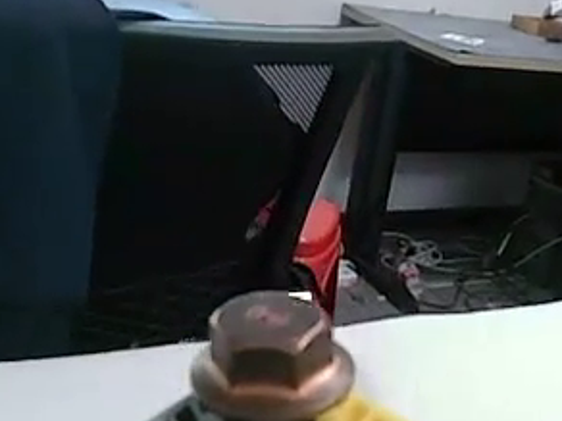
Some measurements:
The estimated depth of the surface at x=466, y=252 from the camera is 2.66 meters.
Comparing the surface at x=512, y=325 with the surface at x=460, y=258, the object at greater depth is the surface at x=460, y=258.
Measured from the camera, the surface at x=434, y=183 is 2.77 meters away.
